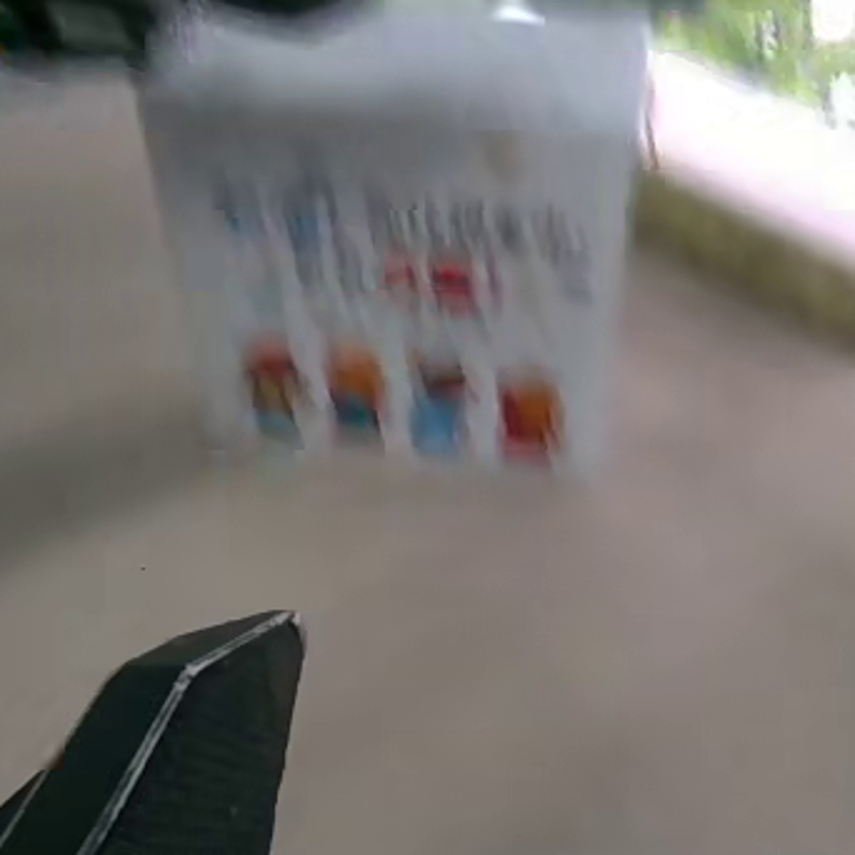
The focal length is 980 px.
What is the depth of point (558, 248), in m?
0.329
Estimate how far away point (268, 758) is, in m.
0.091
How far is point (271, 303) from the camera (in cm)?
35.9
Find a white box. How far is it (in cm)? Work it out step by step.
Pixel: (408, 248)
Edge pixels: (159, 206), (627, 244)
Size in pixels = sqrt((627 - 159)^2 + (244 - 206)^2) = 470 px
Real size: about 16.6 cm
Depth = focal length * real size / size in pixels = 980 * 16.6 / 470 = 34.6 cm
